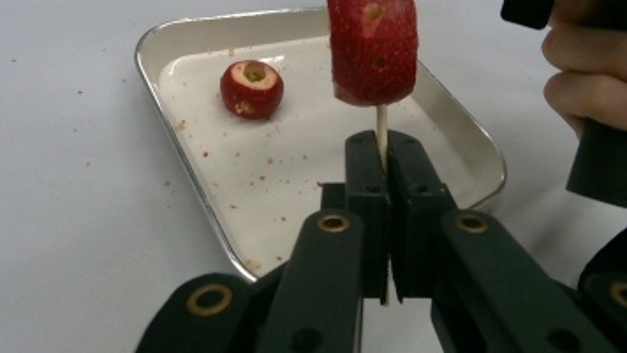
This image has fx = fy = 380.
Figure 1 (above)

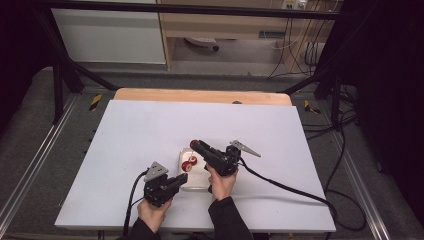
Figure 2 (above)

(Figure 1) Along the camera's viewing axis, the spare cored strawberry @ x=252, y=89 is 0.174 m out.
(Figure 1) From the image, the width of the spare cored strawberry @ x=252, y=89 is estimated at 0.028 m.
